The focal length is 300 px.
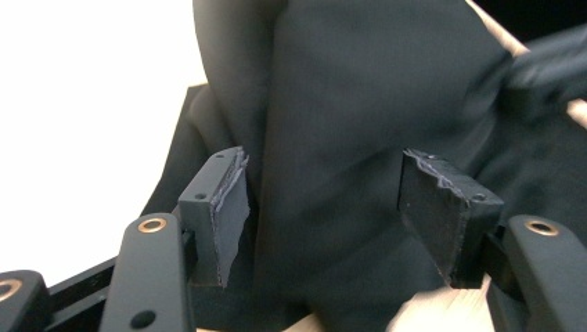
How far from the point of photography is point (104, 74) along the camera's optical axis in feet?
0.639

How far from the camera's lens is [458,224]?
7.4 cm

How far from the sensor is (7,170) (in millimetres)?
152

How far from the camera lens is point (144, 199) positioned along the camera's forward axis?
16.7 centimetres

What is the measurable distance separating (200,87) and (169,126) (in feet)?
0.129

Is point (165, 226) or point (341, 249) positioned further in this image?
point (341, 249)

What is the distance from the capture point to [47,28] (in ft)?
0.647

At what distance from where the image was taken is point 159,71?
0.687 feet

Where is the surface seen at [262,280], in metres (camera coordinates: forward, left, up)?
(0.159, 0.017, -0.061)

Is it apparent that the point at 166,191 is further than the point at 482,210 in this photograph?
Yes

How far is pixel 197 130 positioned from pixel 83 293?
0.463ft

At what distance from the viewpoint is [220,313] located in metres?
0.154

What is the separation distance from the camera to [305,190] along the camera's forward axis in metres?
0.152

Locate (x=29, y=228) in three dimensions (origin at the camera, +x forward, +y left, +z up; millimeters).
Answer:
(143, 127, -30)

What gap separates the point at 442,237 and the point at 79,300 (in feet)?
0.287

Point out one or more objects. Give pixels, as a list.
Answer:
- garment [346, 89]

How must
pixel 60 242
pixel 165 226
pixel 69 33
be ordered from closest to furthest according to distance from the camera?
1. pixel 165 226
2. pixel 60 242
3. pixel 69 33
